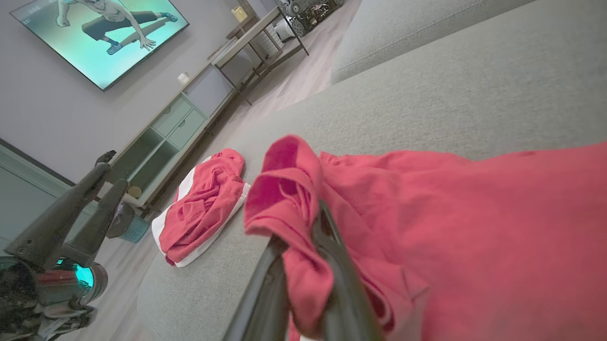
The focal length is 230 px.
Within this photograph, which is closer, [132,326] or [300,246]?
[300,246]

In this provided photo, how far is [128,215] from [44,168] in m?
0.73

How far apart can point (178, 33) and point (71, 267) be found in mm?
2976

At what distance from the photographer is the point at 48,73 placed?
5.496 feet

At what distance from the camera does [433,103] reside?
0.21 metres

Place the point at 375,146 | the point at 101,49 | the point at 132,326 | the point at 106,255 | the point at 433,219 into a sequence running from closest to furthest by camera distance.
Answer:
1. the point at 433,219
2. the point at 375,146
3. the point at 132,326
4. the point at 101,49
5. the point at 106,255

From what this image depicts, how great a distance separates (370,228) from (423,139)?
108mm

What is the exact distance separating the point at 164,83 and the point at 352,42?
2369 millimetres

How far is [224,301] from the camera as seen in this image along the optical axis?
24.3 cm

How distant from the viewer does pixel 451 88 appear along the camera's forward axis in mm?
210

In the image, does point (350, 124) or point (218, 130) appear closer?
point (350, 124)

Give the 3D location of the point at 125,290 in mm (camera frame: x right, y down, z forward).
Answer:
(-1094, 621, 1402)

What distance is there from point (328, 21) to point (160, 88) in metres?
1.94

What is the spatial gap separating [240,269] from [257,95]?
238.6 cm

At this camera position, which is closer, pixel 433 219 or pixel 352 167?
pixel 433 219

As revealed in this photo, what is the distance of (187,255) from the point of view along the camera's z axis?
0.32 m

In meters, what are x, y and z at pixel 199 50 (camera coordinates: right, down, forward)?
(-1.148, -1.533, 2.541)

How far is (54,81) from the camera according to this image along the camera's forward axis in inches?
66.90

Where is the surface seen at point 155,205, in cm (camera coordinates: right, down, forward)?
(-127.4, 13.4, 198.8)

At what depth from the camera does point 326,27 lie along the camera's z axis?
247.1cm

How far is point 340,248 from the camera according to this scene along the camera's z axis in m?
0.07

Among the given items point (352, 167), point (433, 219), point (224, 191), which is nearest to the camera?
point (433, 219)

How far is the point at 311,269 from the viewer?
72 mm
